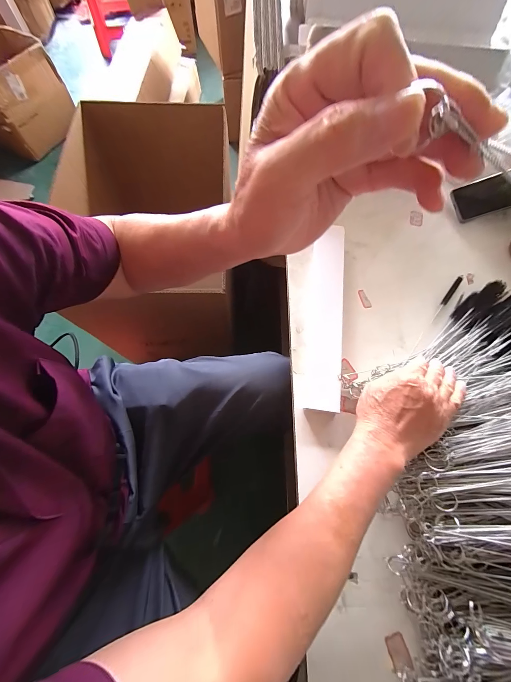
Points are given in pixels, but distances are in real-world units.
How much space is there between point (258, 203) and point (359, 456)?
0.265 metres

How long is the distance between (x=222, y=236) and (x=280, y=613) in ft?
0.965

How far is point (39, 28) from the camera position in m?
1.658

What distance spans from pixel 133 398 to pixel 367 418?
341mm

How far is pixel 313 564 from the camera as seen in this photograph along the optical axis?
226 millimetres

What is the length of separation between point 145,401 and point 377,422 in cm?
33.2

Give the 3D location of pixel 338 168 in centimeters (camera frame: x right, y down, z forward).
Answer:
(3.8, -8.0, 12.2)

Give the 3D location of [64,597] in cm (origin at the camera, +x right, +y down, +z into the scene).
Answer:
(-16.0, 21.4, 21.8)

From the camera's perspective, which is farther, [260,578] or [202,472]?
[202,472]

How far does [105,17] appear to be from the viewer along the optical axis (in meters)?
1.718

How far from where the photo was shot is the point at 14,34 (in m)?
1.263

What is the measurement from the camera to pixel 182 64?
4.813 feet

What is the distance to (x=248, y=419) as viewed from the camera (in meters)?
0.462

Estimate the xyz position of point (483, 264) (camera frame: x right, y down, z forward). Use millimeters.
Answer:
(421, -142, 488)

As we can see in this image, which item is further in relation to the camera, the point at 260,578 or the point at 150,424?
the point at 150,424

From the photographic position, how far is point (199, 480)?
0.783 meters

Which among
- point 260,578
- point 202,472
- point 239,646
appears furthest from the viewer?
point 202,472

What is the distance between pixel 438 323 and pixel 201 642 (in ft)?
1.606

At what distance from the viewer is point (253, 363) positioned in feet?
1.508

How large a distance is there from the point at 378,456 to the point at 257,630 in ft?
0.588

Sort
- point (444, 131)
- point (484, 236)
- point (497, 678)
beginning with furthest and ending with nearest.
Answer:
point (484, 236)
point (497, 678)
point (444, 131)

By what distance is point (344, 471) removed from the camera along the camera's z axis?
277 mm

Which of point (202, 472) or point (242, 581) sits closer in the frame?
point (242, 581)
